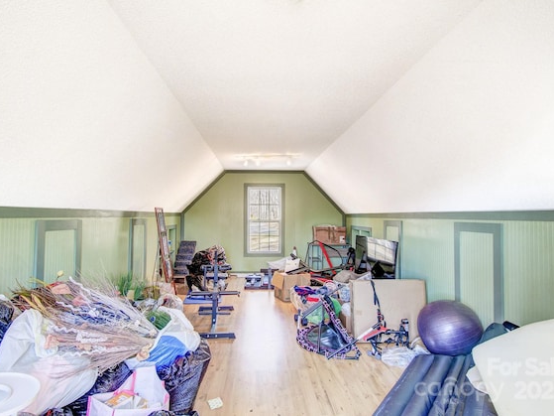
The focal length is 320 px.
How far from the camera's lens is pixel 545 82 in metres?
1.52

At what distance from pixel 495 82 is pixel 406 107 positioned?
77 centimetres

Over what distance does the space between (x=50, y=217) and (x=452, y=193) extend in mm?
3322

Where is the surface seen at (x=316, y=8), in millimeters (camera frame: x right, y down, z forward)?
(192, -967, 1556)

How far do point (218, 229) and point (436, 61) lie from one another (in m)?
6.06

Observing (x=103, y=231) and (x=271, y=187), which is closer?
(x=103, y=231)

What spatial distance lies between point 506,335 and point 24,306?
2.80 meters

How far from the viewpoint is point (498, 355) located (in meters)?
1.88

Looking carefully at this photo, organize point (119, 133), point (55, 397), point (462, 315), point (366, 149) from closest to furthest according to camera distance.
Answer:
point (55, 397) < point (119, 133) < point (462, 315) < point (366, 149)

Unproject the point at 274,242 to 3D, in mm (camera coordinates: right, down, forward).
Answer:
(-74, 812, 7484)

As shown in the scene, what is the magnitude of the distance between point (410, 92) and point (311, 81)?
2.35ft

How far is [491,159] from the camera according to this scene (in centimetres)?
220

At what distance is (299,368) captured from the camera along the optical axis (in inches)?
118

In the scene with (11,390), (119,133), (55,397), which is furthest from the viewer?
(119,133)

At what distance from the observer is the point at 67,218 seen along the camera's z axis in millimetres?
2525

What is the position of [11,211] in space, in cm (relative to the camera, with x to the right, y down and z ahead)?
(-160, 2, 190)

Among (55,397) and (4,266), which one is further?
(4,266)

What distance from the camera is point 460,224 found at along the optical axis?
3.16 m

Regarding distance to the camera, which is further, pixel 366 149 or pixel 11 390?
pixel 366 149

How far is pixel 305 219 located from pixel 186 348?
5.45 m

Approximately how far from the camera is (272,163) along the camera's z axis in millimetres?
5976

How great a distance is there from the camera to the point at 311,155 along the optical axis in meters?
5.25

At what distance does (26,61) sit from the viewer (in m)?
1.29
